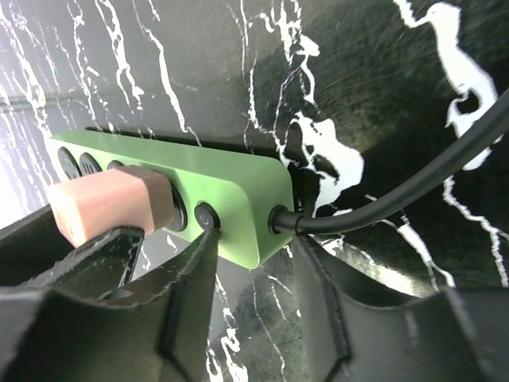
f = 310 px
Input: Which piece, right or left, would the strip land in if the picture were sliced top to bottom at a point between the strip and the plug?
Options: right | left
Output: right
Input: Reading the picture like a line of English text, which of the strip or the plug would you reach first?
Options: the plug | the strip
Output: the plug
